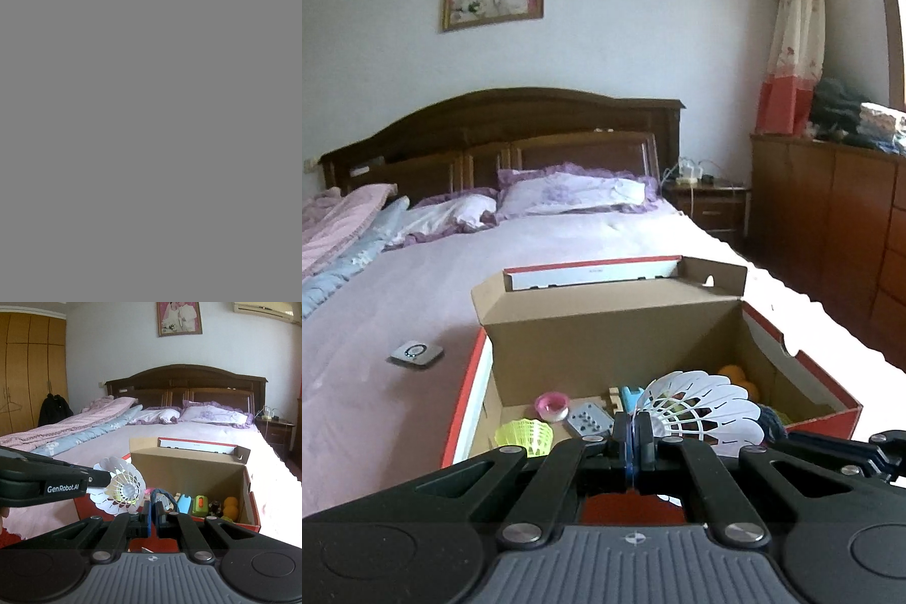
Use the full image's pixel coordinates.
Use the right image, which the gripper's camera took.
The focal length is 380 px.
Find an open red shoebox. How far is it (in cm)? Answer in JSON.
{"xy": [819, 385], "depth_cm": 32.5}
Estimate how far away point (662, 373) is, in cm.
49.8
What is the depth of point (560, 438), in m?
0.423
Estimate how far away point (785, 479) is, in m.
0.078
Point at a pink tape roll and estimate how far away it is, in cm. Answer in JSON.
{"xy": [552, 404], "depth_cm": 47.1}
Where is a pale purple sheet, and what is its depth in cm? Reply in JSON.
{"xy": [374, 339], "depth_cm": 64.4}
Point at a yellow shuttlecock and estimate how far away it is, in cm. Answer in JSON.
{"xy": [526, 436], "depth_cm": 35.8}
